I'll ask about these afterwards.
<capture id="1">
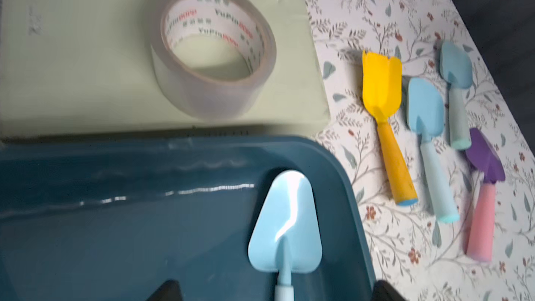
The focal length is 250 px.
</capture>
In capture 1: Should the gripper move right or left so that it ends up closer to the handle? right
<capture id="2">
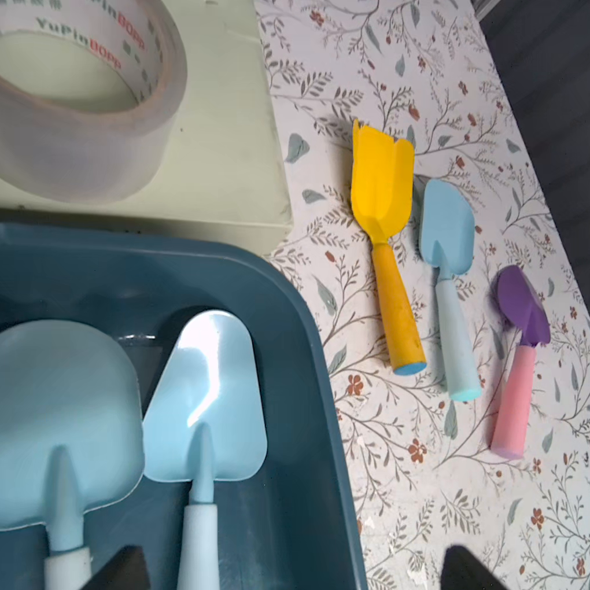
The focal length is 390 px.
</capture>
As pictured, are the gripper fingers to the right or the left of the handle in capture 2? left
